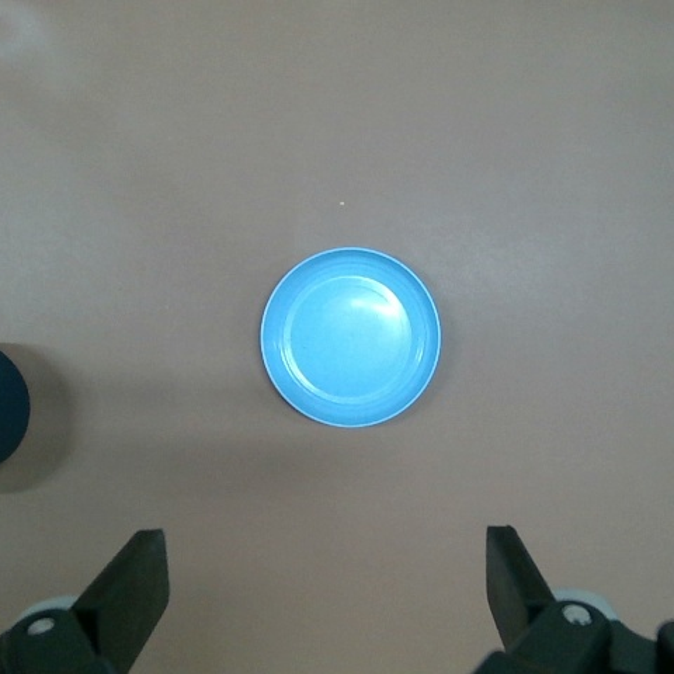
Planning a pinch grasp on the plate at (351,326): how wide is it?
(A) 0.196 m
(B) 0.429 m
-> (A)
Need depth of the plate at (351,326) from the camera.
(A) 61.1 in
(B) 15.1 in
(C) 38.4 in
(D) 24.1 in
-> (D)
